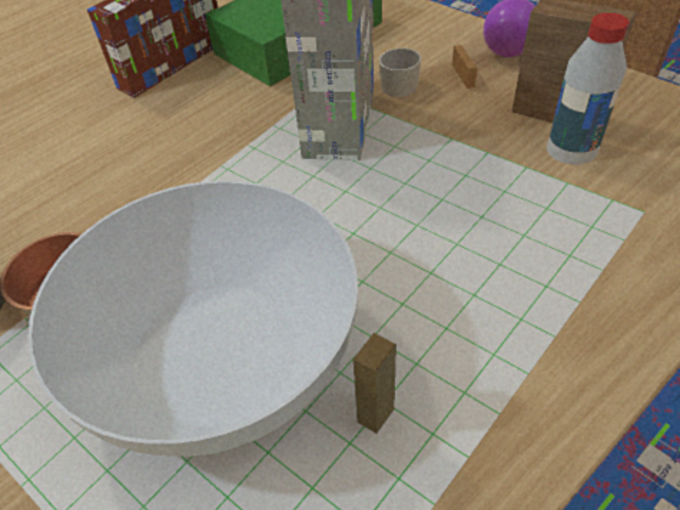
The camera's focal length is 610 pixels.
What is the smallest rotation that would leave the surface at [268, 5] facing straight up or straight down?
approx. 0 degrees
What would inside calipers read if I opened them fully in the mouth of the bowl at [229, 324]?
approx. 244 mm
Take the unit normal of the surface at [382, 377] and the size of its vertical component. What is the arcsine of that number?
approx. 0 degrees
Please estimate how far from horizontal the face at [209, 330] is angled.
approx. 0 degrees
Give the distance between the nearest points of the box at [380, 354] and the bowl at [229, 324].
approx. 12 mm
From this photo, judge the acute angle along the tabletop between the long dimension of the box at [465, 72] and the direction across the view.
approx. 78 degrees
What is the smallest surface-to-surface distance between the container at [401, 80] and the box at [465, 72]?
approx. 50 mm
